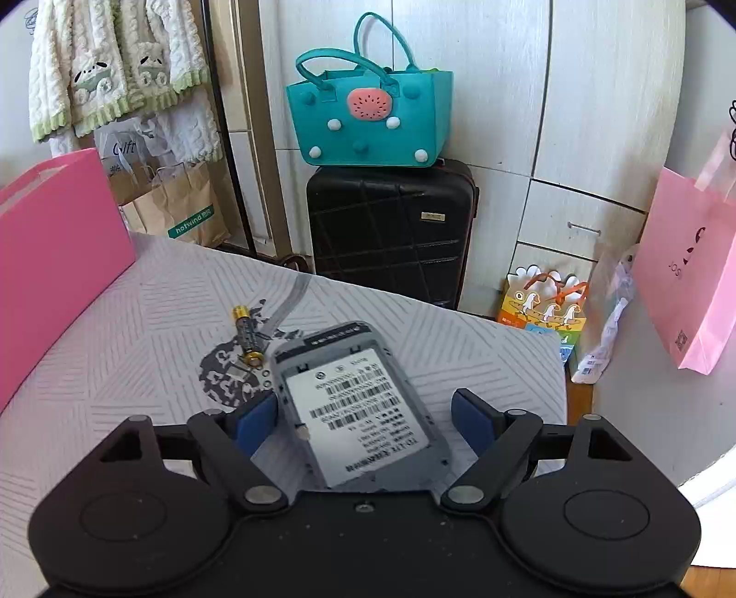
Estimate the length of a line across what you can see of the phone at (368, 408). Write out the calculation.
Physical span ≈ 5.8 cm
Edge pixels: (300, 447), (412, 385)
Span in the image = sqrt((412 - 300)^2 + (447 - 385)^2) = 128 px
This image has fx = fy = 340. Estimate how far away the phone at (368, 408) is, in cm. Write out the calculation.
Distance from the camera = focal length * physical span / span in the image = 340 * 5.8 / 128 = 15.4 cm
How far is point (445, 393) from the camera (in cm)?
15.9
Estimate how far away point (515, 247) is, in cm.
86.9
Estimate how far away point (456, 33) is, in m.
0.536
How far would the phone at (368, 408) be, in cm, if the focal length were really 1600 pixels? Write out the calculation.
Distance from the camera = focal length * physical span / span in the image = 1600 * 5.8 / 128 = 72.5 cm
